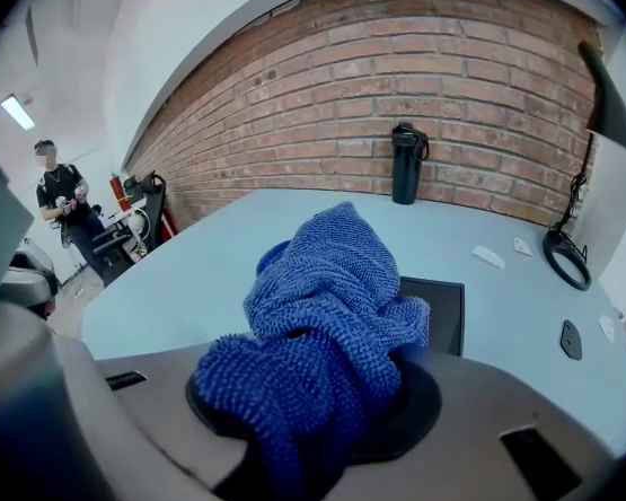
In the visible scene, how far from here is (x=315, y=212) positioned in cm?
46.5

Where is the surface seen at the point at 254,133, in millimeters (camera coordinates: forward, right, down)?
(603, -246, -484)

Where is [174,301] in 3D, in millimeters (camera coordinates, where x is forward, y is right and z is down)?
(258, -254, 96)

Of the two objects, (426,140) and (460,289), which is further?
(426,140)

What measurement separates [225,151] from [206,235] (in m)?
0.565

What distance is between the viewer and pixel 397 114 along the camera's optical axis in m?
0.357

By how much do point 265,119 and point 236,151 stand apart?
0.246 metres

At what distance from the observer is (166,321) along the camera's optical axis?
8.88 inches

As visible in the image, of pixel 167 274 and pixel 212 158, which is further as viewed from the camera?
pixel 212 158

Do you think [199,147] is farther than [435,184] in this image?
Yes

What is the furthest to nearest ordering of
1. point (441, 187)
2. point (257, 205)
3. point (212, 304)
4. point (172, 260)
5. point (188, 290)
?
point (257, 205), point (441, 187), point (172, 260), point (188, 290), point (212, 304)

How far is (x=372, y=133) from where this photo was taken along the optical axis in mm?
421

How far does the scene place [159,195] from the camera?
3.244 ft

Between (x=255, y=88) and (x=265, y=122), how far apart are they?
0.474 ft

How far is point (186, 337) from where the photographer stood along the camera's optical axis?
20.2 cm

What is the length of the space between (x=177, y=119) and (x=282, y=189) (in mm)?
962

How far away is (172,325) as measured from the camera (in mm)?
219

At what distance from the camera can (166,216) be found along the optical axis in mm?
1665

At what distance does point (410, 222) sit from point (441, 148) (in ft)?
0.794

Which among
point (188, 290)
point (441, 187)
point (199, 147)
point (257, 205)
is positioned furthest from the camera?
point (199, 147)

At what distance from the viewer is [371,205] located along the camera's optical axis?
460 mm

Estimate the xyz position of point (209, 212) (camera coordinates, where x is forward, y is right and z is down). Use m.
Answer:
(1.163, -0.788, -0.281)

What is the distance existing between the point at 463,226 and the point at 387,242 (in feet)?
0.704
